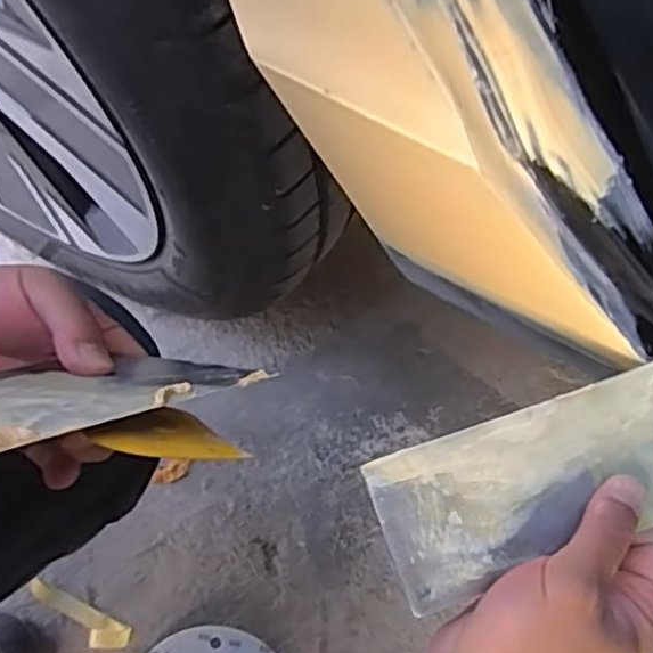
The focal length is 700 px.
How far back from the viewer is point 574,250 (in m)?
0.28

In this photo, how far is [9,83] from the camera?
0.53 metres

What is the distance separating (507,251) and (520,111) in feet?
0.21

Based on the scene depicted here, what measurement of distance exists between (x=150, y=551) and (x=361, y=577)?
0.20m

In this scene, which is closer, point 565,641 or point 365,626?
point 565,641

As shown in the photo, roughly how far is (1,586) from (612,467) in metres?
0.41

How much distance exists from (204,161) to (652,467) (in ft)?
0.91

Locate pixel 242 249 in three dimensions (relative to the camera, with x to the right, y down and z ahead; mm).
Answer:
(-47, -44, 494)

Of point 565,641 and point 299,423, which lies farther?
point 299,423

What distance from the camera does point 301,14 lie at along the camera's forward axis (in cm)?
26.4

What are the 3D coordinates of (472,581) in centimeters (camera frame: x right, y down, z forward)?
(6.5, 11.5, 29.8)

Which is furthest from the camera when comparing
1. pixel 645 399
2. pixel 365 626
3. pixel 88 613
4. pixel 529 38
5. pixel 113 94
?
pixel 88 613

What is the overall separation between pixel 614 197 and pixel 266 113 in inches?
7.59

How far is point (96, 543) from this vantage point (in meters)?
0.68

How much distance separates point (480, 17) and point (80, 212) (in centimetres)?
48.2

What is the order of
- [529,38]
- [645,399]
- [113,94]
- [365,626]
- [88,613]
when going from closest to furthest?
[529,38]
[645,399]
[113,94]
[365,626]
[88,613]

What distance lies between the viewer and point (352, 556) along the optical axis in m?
0.62

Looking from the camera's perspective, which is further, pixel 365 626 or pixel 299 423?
pixel 299 423

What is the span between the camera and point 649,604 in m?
0.27

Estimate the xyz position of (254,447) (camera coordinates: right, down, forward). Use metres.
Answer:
(-0.063, 0.119, 0.691)

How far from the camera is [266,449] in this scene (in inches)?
27.01

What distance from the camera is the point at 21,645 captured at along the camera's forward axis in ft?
2.04

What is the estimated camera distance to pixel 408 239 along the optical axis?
365 mm
